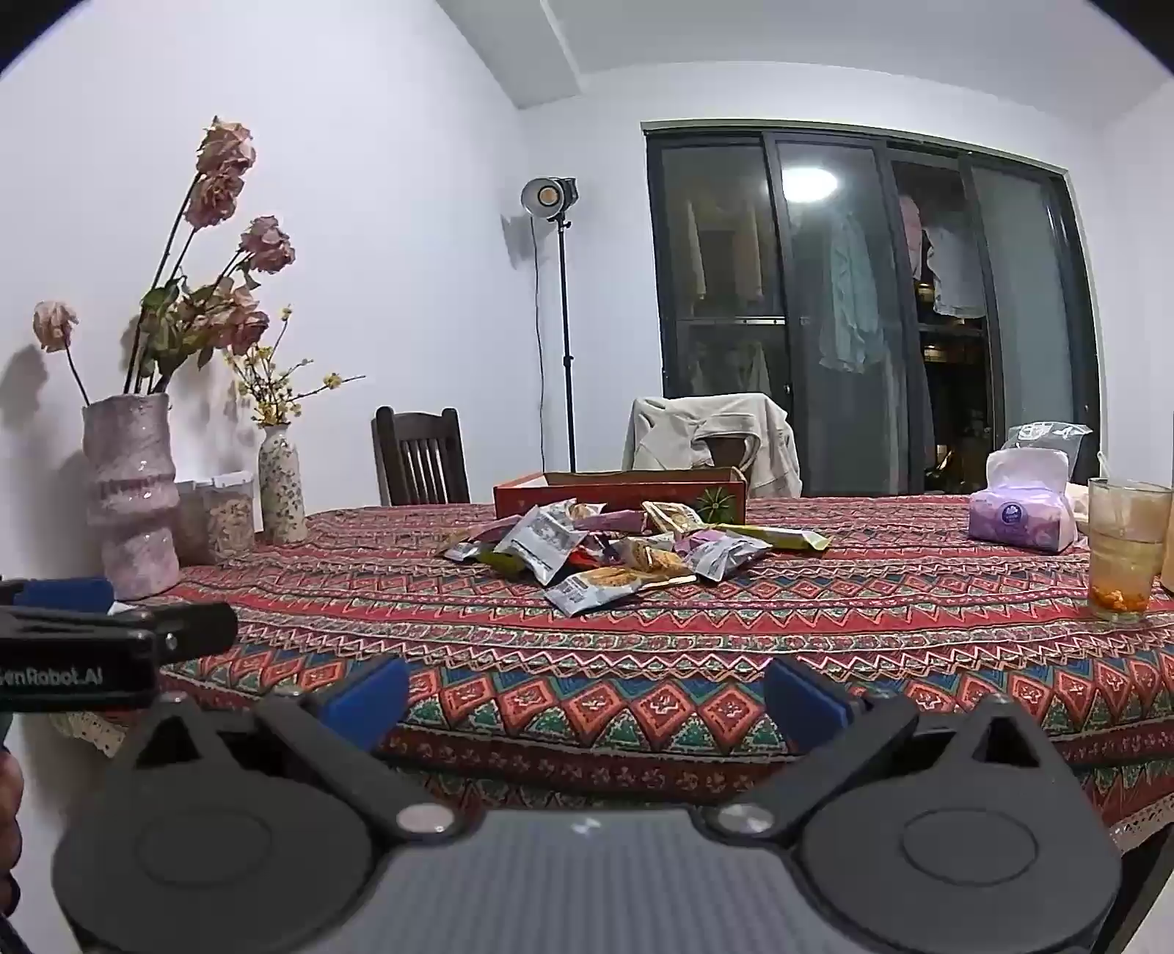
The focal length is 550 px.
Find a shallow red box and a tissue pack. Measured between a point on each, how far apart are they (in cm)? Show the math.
Shallow red box: pixel (621, 490), depth ~ 69.0 cm
Tissue pack: pixel (1021, 514), depth ~ 50.2 cm
Difference in the image plane ~ 47.7 cm
Depth difference = 69.0 - 50.2 = 18.8 cm
Straight-line distance = sqrt(difference in the image plane**2 + depth difference**2) = sqrt(47.7**2 + 18.8**2) = 51.3 cm
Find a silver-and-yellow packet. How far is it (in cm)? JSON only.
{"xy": [602, 588], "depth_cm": 43.8}
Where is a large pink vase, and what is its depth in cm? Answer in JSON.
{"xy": [136, 492], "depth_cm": 46.8}
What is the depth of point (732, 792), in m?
0.242
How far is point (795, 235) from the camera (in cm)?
212.9
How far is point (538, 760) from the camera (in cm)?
26.7
